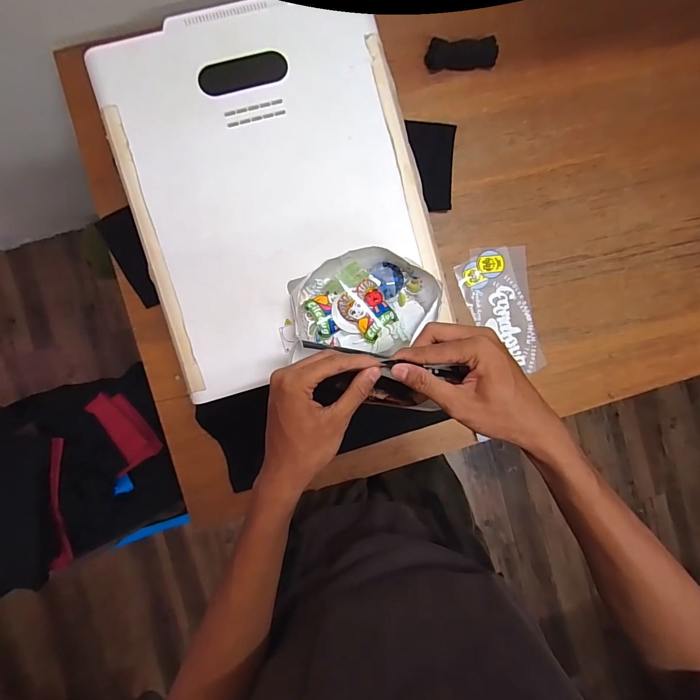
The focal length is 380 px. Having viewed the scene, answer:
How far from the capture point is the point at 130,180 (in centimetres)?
52.0

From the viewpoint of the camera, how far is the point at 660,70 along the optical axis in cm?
73.9

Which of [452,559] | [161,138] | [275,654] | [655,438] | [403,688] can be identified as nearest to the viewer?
[403,688]

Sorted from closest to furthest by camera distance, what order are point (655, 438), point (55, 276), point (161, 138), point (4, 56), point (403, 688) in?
point (403, 688) → point (161, 138) → point (4, 56) → point (55, 276) → point (655, 438)

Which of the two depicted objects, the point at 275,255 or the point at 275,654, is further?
the point at 275,255

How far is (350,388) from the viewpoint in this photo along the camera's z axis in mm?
346

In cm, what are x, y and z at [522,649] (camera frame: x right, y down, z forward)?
(13.0, 22.6, 28.6)

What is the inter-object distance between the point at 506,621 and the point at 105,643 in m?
1.869

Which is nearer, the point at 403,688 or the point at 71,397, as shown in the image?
the point at 403,688

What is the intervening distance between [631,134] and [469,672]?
929mm

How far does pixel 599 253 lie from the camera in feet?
2.431

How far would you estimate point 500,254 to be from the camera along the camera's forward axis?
2.390ft

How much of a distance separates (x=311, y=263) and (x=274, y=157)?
0.157 m

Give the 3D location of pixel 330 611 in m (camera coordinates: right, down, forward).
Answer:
(-0.017, 0.232, 0.336)

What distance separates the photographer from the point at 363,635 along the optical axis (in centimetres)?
30.3

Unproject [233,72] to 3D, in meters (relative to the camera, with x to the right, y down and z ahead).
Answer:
(-0.161, -0.385, 0.524)

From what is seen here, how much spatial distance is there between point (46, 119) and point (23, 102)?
78 millimetres

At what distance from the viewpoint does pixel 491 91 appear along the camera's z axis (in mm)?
724

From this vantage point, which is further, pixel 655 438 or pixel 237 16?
pixel 655 438

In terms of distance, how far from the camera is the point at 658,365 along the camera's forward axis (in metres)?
0.753

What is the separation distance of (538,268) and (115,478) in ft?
3.247

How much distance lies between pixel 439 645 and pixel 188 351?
44.6 centimetres

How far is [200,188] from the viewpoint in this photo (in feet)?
1.717
